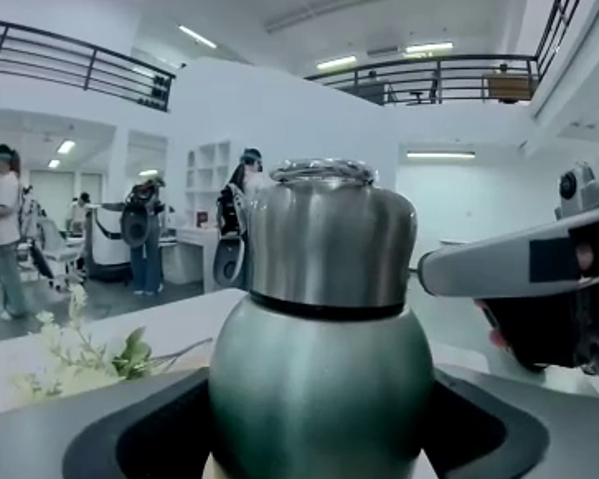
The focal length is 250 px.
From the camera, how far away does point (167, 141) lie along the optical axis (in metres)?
4.294

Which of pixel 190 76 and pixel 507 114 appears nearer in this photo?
pixel 507 114

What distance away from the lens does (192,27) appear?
433.1 cm

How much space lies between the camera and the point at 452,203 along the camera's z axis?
421.2 cm

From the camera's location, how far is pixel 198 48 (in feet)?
17.902

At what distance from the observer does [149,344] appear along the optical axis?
405 mm

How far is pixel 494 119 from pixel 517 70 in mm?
980

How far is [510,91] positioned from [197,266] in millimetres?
5195

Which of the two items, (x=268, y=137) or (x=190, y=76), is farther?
(x=190, y=76)

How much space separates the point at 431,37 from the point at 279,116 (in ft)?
19.132

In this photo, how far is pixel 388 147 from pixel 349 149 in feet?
1.322

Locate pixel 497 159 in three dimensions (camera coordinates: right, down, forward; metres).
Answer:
(3.621, -1.513, 3.692)

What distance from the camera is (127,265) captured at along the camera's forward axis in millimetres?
3144

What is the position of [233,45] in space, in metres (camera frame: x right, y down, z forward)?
(-1.706, -4.850, 5.270)

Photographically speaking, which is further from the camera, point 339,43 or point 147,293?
point 339,43

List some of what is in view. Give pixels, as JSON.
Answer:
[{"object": "bottle", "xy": [320, 403]}, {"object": "lid", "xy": [327, 238]}]

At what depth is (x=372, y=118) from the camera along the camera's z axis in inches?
90.01

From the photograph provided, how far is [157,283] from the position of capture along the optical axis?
2.731m
